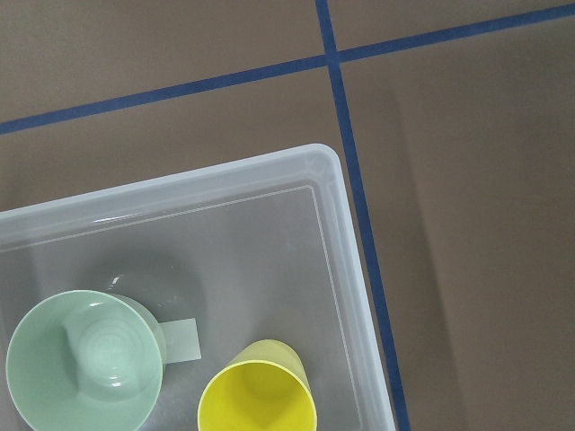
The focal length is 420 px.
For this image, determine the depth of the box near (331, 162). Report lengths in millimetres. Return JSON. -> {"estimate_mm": 252}
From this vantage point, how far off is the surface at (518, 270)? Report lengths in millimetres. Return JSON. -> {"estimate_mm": 343}
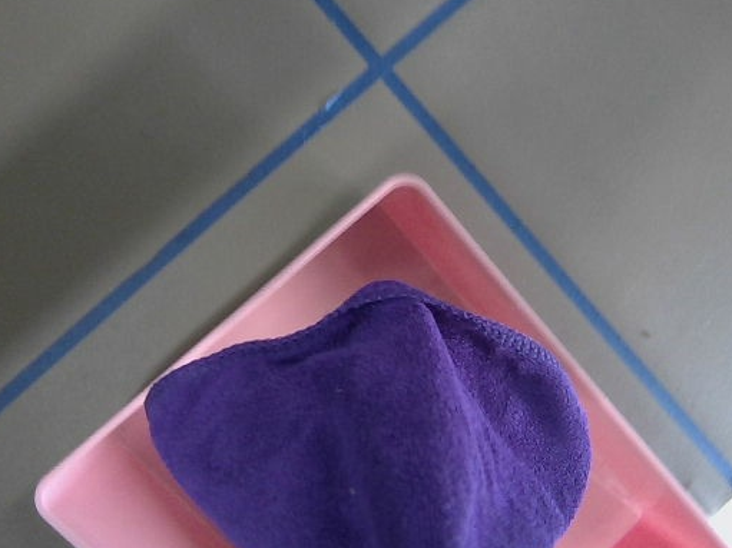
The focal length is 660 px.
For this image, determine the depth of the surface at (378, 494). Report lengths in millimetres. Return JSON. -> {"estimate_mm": 166}
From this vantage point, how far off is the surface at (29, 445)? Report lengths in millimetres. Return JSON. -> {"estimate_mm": 389}
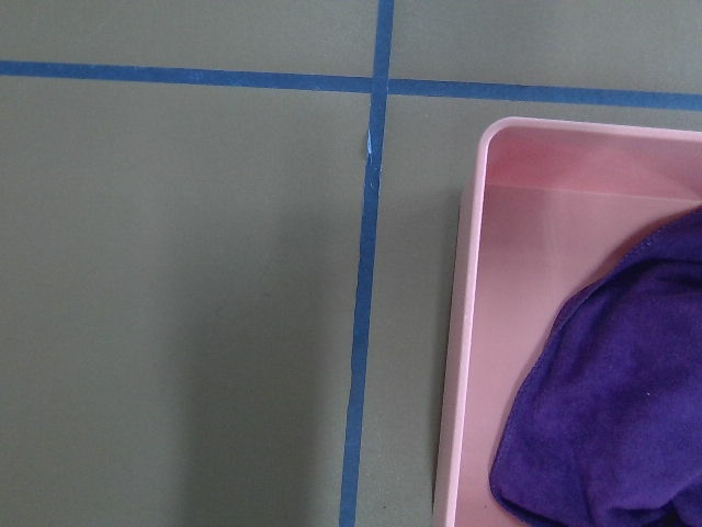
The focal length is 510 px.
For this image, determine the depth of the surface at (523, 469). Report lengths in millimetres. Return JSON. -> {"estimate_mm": 308}
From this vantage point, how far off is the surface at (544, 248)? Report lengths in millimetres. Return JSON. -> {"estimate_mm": 316}
